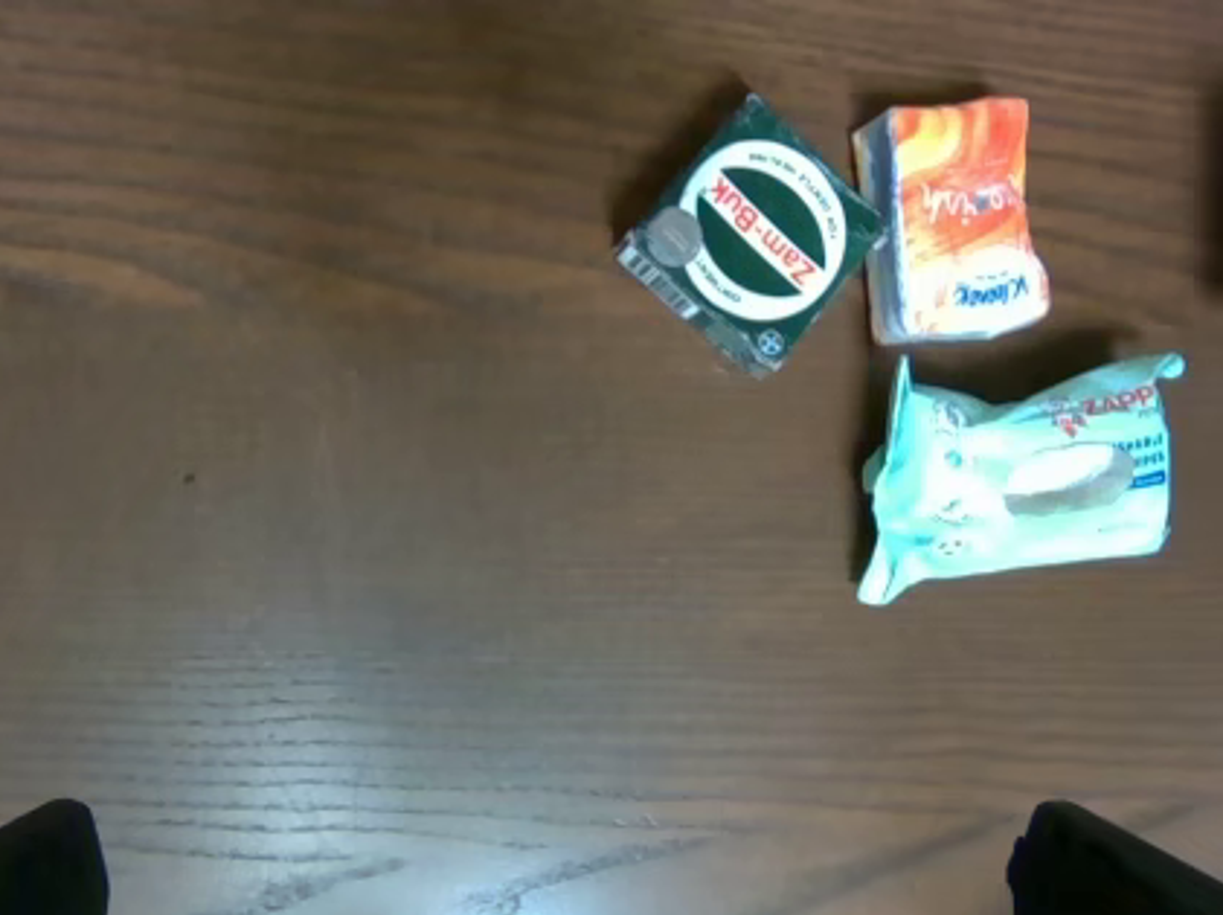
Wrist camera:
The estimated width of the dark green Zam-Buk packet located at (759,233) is 0.061 meters.
